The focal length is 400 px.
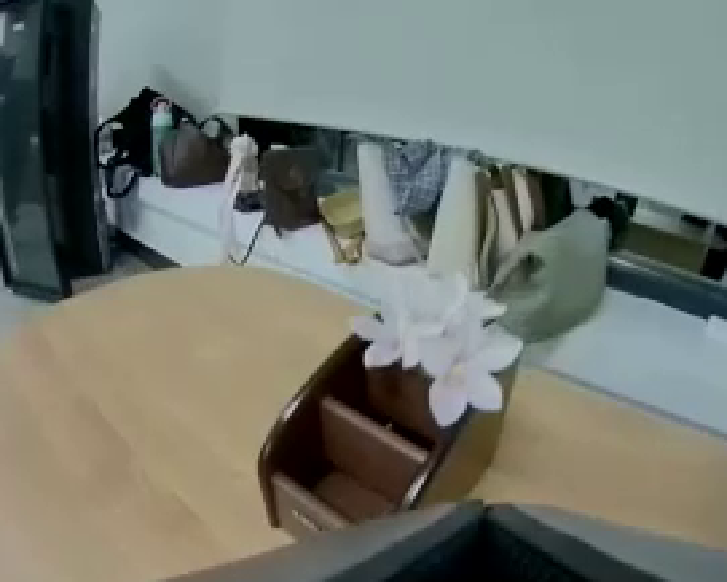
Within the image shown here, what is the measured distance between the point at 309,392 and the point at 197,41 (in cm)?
167.6

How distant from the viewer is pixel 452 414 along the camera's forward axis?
8.25 inches

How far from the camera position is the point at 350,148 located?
123.9cm

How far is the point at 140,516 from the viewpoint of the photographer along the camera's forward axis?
0.27 m

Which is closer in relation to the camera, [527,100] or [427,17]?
[527,100]

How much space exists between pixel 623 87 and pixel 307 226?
0.81 m

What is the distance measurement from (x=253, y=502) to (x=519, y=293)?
501 millimetres

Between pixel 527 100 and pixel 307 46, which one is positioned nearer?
pixel 527 100

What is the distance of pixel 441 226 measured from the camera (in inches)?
30.73

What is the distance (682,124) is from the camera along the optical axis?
585 millimetres

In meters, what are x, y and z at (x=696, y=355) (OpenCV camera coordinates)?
(0.606, 0.119, 0.578)

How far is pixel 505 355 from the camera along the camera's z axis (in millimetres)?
228

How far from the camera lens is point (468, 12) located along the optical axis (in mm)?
796

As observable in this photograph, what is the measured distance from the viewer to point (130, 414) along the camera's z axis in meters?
0.36

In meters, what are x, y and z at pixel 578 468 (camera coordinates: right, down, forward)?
(0.181, 0.158, 0.301)

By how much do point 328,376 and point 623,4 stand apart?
86.1cm

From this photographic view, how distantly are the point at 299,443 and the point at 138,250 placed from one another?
183.6cm

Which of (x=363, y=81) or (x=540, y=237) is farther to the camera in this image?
(x=363, y=81)

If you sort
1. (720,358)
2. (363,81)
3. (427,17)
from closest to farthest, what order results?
(720,358), (427,17), (363,81)

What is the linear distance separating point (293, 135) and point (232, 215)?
13.39 inches

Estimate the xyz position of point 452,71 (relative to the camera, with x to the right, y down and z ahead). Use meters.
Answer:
(0.180, -0.509, 0.862)

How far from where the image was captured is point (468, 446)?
22.5 centimetres

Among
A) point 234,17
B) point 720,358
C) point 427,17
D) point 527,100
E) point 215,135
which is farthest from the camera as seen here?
point 215,135
